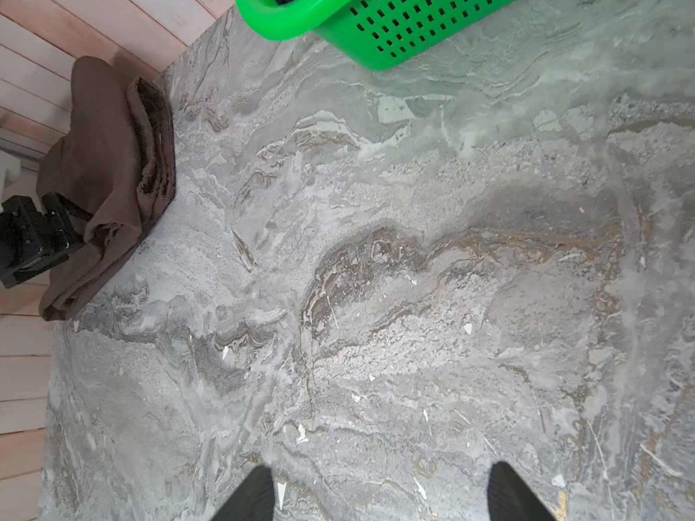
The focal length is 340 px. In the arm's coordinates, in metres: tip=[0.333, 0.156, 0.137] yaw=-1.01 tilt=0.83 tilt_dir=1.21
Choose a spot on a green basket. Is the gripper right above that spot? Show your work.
Green basket: pixel (381, 26)
Where the gripper would land: (490, 412)
Error right in the picture ≈ -0.040 m
Error up in the picture ≈ 0.218 m
Picture right, in the arm's axes = (cos(yaw), sin(yaw)) = (cos(-1.01), sin(-1.01)) = (0.532, -0.847)
Picture up, in the arm's axes = (-sin(yaw), cos(yaw)) = (0.847, 0.532)
Move = error right × picture right + error up × picture up = -0.040 × (0.532, -0.847) + 0.218 × (0.847, 0.532) = (0.163, 0.150) m
Target = tip + move = (0.333, 0.156) + (0.163, 0.150) = (0.496, 0.306) m
Distance to move = √(0.163² + 0.150²) = 0.222 m
Lined up (within 0.02 m)? 0.222 ≥ 0.02, so no
